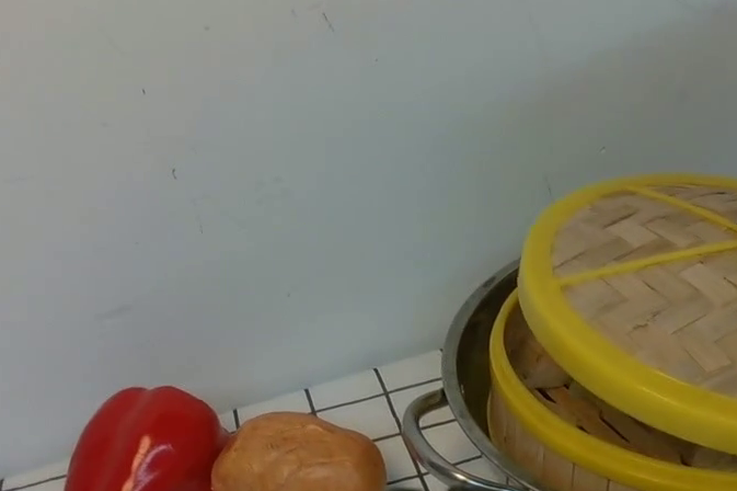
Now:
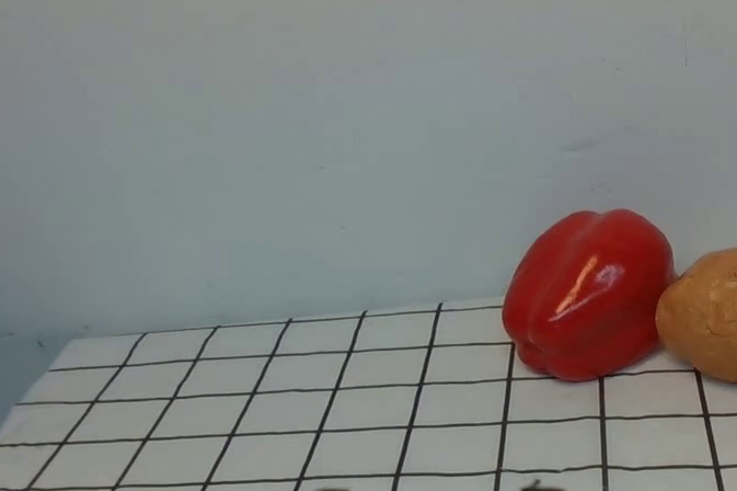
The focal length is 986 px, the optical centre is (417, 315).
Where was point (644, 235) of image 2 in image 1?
[190, 409]
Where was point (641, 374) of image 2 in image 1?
out of view
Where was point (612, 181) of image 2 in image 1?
[154, 338]
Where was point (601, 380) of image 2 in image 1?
out of view
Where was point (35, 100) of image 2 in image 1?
out of view
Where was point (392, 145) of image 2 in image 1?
out of view
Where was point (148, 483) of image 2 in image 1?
out of view
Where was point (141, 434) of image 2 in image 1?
out of view
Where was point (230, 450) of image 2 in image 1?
out of view
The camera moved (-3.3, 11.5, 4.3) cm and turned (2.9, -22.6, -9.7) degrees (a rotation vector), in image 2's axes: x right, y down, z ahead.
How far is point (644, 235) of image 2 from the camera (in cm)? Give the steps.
Match in image 1: (190, 409)
Lens distortion: small
Corrected for the turn = (190, 409) rotated by (-2.9, 22.6, 9.7) degrees = (566, 452)
Shift in y = 452 - 235 = 217 px
Pixels from centre = 452 - 315 = 137 px
Depth = (focal length * move down - pixels from centre * move ahead) / shift = (986 * 11.5 - 137 * 4.3) / 217 = (11339 - 589.1) / 217 = 10749.9 / 217 = 49.5 cm
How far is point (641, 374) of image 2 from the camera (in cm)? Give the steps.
Match in image 1: out of view, so can't triangulate
Depth by eye ~ 49.5 cm
